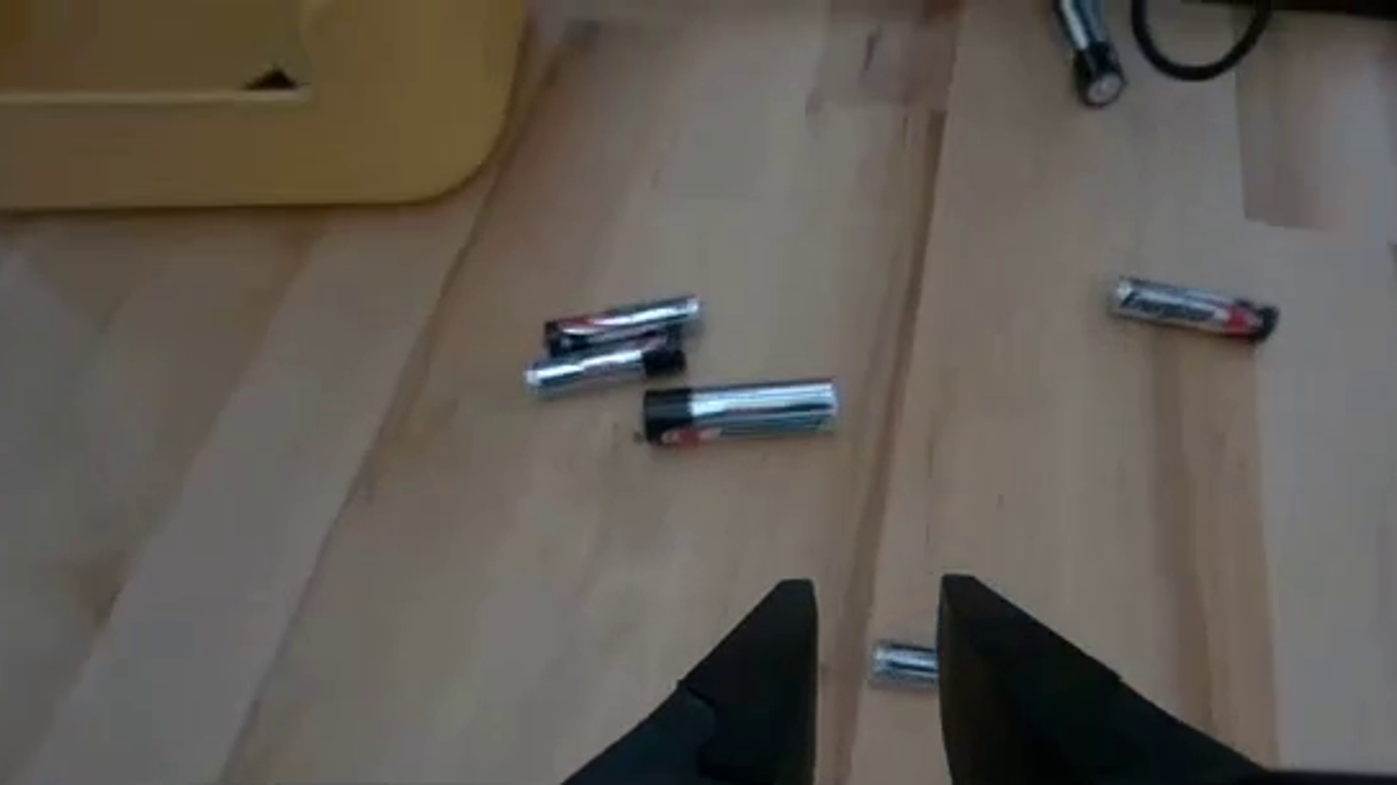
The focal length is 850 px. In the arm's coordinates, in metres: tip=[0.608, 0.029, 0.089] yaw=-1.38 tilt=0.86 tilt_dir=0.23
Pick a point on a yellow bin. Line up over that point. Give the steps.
Yellow bin: pixel (127, 101)
Spot straight below the gripper: (841, 739)
Offset right in the image ≈ -0.181 m
Offset up in the image ≈ 0.149 m
Image right, in the arm's axes = (cos(yaw), sin(yaw)) = (cos(-1.38), sin(-1.38)) = (0.190, -0.982)
Image up, in the arm's axes = (-sin(yaw), cos(yaw)) = (0.982, 0.190)
Move = offset right × image right + offset up × image up = -0.181 × (0.190, -0.982) + 0.149 × (0.982, 0.190) = (0.112, 0.206) m
Target = tip + move = (0.608, 0.029) + (0.112, 0.206) = (0.720, 0.235) m
Distance to move = √(0.112² + 0.206²) = 0.234 m
Lined up before moving (within 0.02 m)? 0.234 ≥ 0.02, so no
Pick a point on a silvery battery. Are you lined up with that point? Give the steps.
Silvery battery: pixel (904, 665)
Spot straight below the gripper: (841, 739)
Offset right in the image ≈ 0.014 m
Offset up in the image ≈ 0.016 m
Image right, in the arm's axes = (cos(yaw), sin(yaw)) = (cos(-1.38), sin(-1.38)) = (0.190, -0.982)
Image up, in the arm's axes = (-sin(yaw), cos(yaw)) = (0.982, 0.190)
Move = offset right × image right + offset up × image up = 0.014 × (0.190, -0.982) + 0.016 × (0.982, 0.190) = (0.018, -0.011) m
Target = tip + move = (0.608, 0.029) + (0.018, -0.011) = (0.626, 0.018) m
Distance to move = √(0.018² + (-0.011)²) = 0.021 m
Lined up (within 0.02 m)? 0.021 ≥ 0.02, so no
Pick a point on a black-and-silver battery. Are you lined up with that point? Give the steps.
Black-and-silver battery: pixel (755, 410)
Spot straight below the gripper: (841, 739)
Offset right in the image ≈ -0.020 m
Offset up in the image ≈ 0.079 m
Image right, in the arm's axes = (cos(yaw), sin(yaw)) = (cos(-1.38), sin(-1.38)) = (0.190, -0.982)
Image up, in the arm's axes = (-sin(yaw), cos(yaw)) = (0.982, 0.190)
Move = offset right × image right + offset up × image up = -0.020 × (0.190, -0.982) + 0.079 × (0.982, 0.190) = (0.074, 0.035) m
Target = tip + move = (0.608, 0.029) + (0.074, 0.035) = (0.682, 0.064) m
Distance to move = √(0.074² + 0.035²) = 0.082 m
Lined up (within 0.02 m)? 0.082 ≥ 0.02, so no
